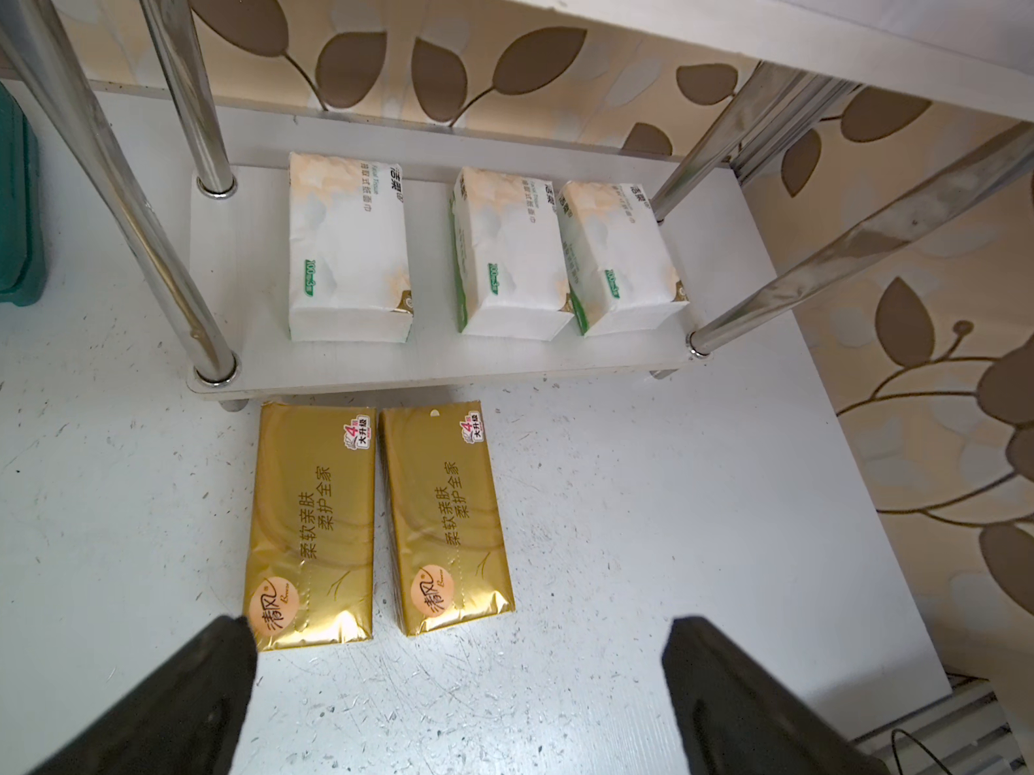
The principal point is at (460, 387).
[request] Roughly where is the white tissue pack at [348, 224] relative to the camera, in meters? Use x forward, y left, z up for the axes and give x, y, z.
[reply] (0.327, 0.084, 0.116)
